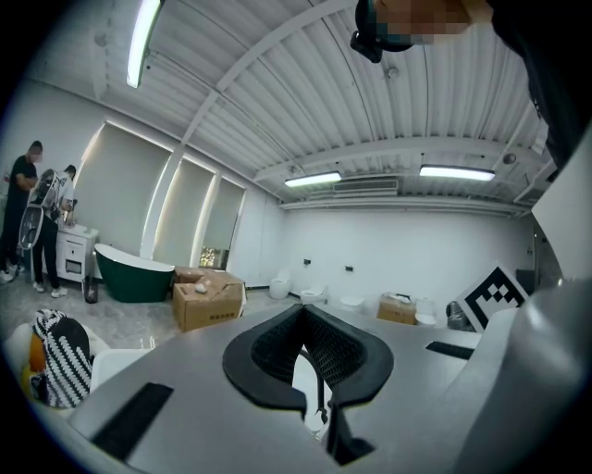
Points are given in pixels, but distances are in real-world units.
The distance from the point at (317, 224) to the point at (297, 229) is 0.63 m.
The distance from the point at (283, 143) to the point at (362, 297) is 3.22 m.
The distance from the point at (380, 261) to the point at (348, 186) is 1.64 m.
